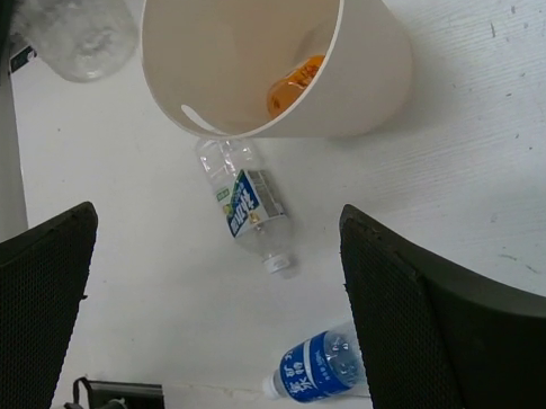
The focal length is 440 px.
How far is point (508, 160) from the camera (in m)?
0.439
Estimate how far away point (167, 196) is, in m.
0.712
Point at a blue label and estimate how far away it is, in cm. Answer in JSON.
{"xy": [309, 376], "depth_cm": 49.4}
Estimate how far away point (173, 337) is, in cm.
69.9
